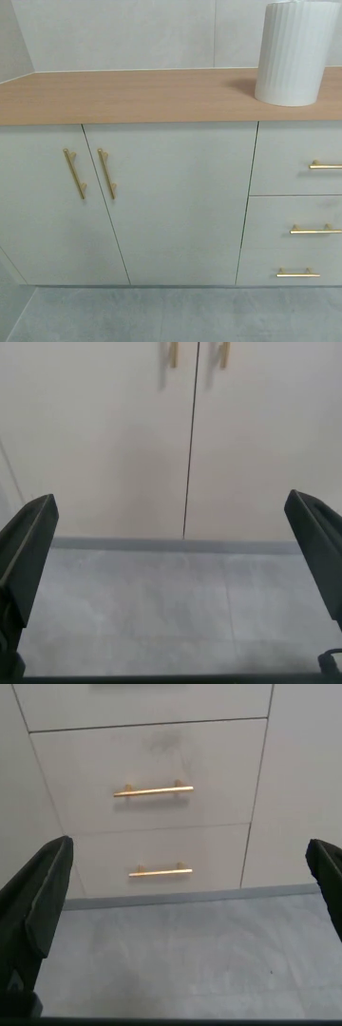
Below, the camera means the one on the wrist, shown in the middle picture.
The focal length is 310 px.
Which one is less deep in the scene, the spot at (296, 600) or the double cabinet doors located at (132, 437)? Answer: The closer one is the double cabinet doors located at (132, 437).
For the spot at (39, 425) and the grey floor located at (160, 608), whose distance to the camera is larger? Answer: The grey floor located at (160, 608) sits farther back.
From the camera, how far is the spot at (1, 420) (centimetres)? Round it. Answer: Approximately 60 centimetres.
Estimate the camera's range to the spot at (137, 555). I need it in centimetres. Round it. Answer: That's 98 centimetres.
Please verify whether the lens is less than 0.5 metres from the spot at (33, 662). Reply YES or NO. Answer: NO
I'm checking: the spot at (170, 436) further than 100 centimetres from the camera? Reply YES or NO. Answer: NO
